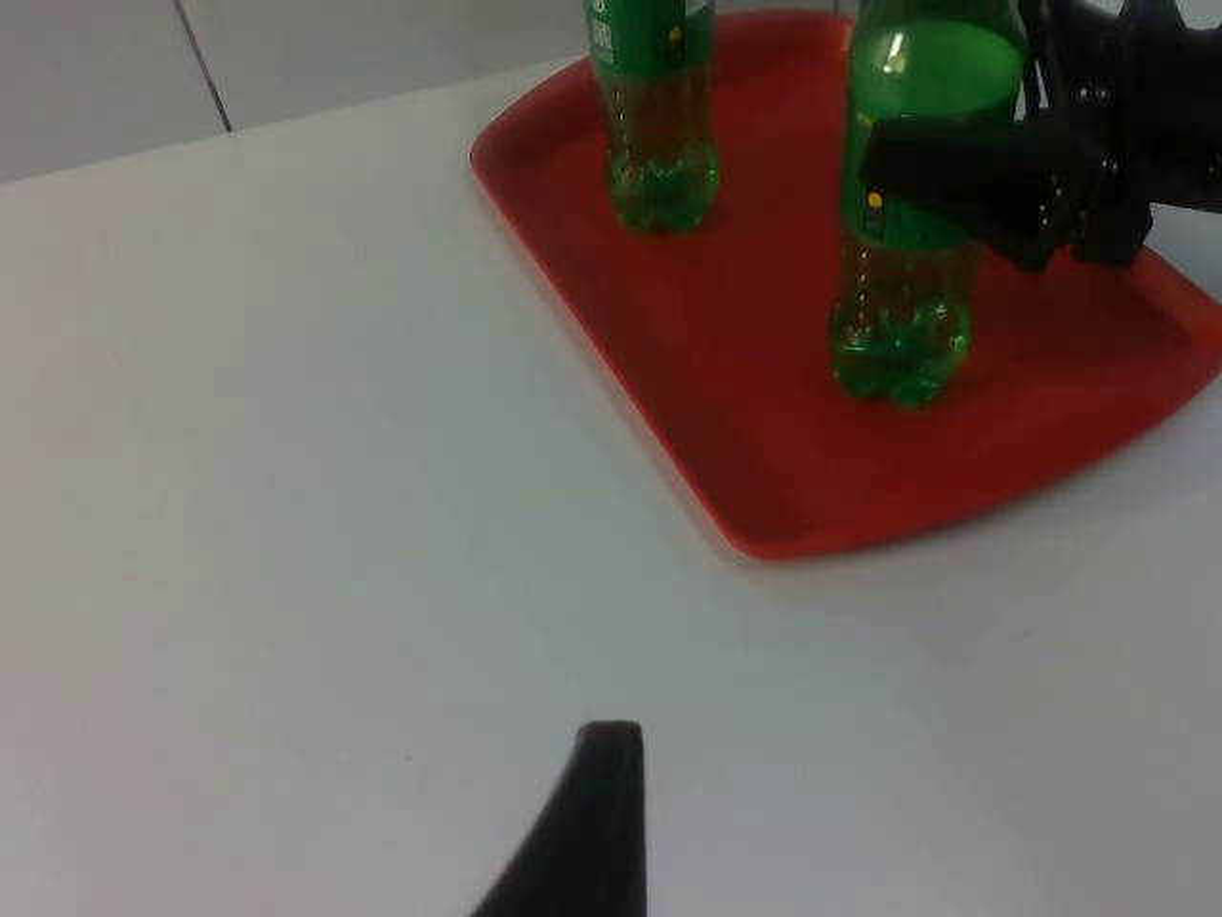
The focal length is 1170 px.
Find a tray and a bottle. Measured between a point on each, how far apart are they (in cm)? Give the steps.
Tray: at (707, 323), depth ≈ 57.9 cm
Bottle: at (652, 46), depth ≈ 53.5 cm
Gap across the image ≈ 12.3 cm
Depth gap = 57.9 − 53.5 = 4.4 cm
Distance = √(gap across the image² + depth gap²) = √(12.3² + 4.4²) = 13.1 cm
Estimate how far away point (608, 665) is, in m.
0.46
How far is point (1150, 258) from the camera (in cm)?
56.7
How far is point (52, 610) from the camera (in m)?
0.50
